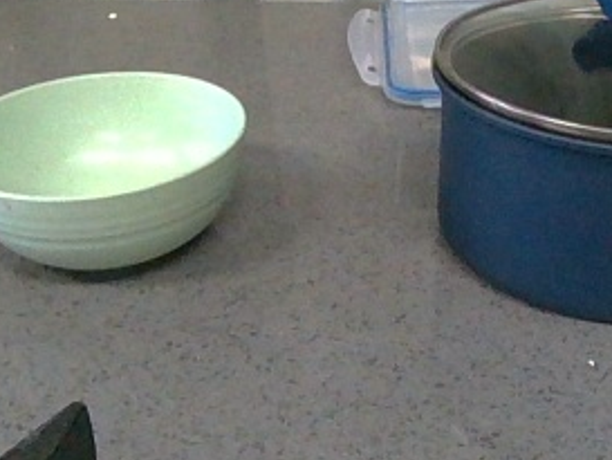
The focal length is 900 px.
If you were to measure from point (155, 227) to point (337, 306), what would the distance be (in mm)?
83

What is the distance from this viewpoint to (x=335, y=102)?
0.571 m

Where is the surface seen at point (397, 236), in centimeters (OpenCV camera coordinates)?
(4.5, 0.3, 42.9)

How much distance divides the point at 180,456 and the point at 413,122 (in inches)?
11.42

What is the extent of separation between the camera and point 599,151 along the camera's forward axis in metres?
0.320

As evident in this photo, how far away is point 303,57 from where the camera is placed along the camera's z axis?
0.644 metres

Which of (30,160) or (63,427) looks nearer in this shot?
(63,427)

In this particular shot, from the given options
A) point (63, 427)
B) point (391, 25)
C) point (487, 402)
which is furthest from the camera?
point (391, 25)

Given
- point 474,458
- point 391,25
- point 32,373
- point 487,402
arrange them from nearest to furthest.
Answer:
point 474,458 → point 487,402 → point 32,373 → point 391,25

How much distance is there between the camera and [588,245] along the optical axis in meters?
0.345

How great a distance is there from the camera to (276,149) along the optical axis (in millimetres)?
516

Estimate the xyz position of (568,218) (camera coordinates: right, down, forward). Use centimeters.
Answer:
(10.3, -0.4, 34.3)

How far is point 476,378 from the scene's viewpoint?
1.115ft

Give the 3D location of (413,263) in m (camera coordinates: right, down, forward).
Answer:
(0.050, 0.016, 0.409)

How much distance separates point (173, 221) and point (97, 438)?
10.1 centimetres

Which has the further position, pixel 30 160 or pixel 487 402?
pixel 30 160

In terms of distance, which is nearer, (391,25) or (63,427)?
(63,427)

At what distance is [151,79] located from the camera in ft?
1.528

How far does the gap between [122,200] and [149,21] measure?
39.5 cm

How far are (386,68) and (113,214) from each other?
259 millimetres

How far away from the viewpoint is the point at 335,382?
1.121ft

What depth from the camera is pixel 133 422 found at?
0.328 metres

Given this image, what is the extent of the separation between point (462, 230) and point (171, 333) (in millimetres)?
134
